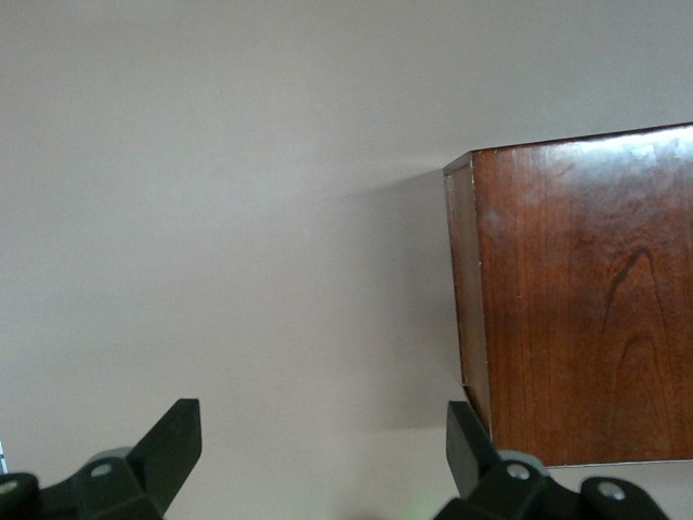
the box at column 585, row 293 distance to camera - 16.5 in
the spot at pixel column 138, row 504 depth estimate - 3.3 in
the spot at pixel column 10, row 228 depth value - 27.5 in
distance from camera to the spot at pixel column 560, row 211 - 16.2 in
